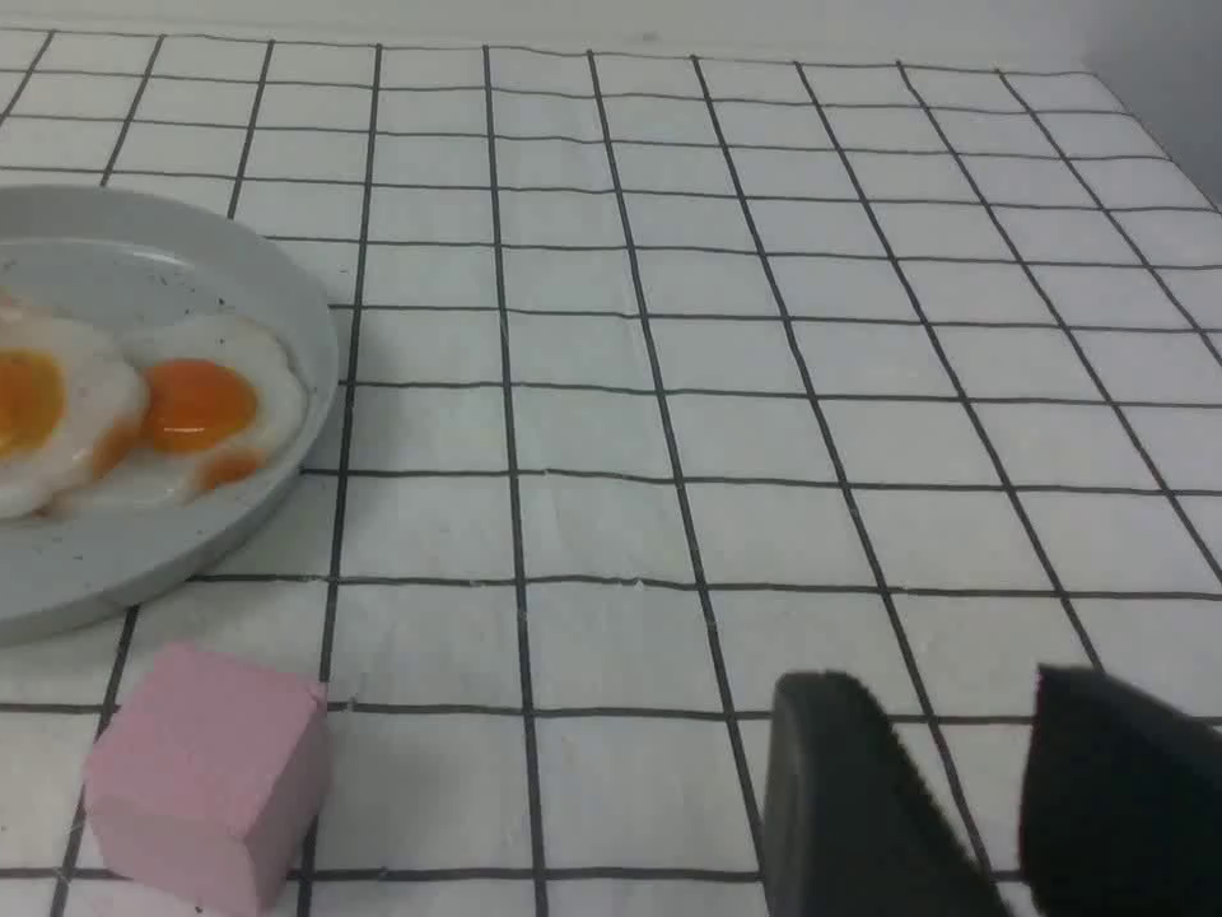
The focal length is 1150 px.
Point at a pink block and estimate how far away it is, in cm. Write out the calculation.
Location: (208, 766)
Endpoints: (103, 733), (314, 815)
Span in the image = √((314 − 103)² + (815 − 733)²) = 226 px
Real span ≈ 4.6 cm
Depth = focal length × real span / span in the image = 1150 × 4.6 / 226 = 23.4 cm
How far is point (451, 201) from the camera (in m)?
0.425
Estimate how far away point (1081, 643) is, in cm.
28.9
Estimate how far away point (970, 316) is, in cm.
38.8
